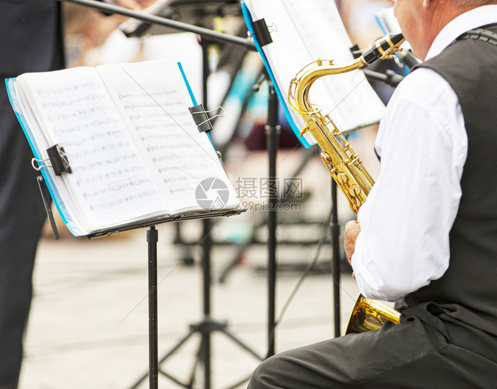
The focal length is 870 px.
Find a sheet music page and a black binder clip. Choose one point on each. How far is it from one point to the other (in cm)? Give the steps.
Sheet music page: pixel (91, 145), depth ≈ 144.1 cm
Black binder clip: pixel (54, 160), depth ≈ 138.9 cm
Difference across the image ≈ 5.7 cm
Depth difference = 144.1 − 138.9 = 5.2 cm
Straight-line distance = √(difference across the image² + depth difference²) = √(5.7² + 5.2²) = 7.7 cm
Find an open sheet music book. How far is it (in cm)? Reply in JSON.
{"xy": [121, 144], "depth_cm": 145.8}
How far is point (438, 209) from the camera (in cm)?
118.3
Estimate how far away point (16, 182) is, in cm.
172.4
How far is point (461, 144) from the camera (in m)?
1.176
